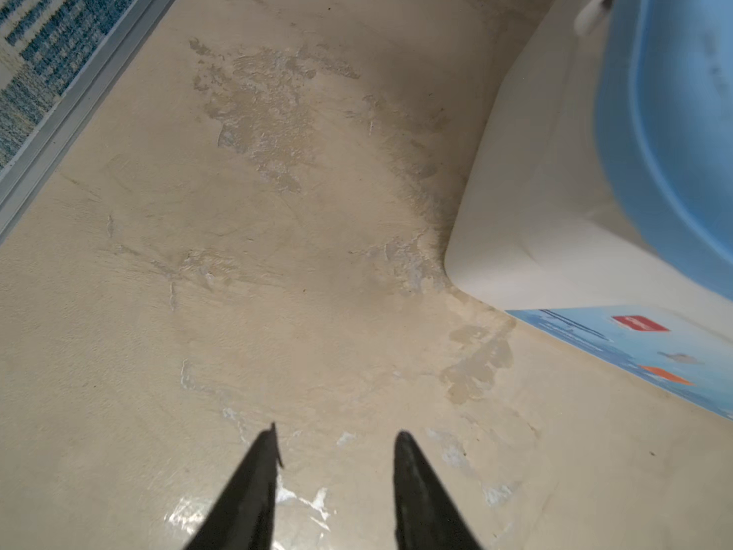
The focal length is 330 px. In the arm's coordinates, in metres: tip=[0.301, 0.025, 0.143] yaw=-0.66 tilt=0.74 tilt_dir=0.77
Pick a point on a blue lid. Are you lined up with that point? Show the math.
Blue lid: pixel (714, 110)
Where the gripper would land if it went straight down: (307, 401)
Offset right in the picture ≈ 0.071 m
Offset up in the picture ≈ 0.068 m
Picture right, in the arm's axes = (cos(yaw), sin(yaw)) = (cos(-0.66), sin(-0.66)) = (0.790, -0.613)
Picture up, in the arm's axes = (-sin(yaw), cos(yaw)) = (0.613, 0.790)
Move = offset right × picture right + offset up × picture up = 0.071 × (0.790, -0.613) + 0.068 × (0.613, 0.790) = (0.098, 0.010) m
New position = tip + move = (0.301, 0.025) + (0.098, 0.010) = (0.399, 0.035) m
Distance to move = √(0.098² + 0.010²) = 0.099 m
Lined up (within 0.02 m)? 0.099 ≥ 0.02, so no
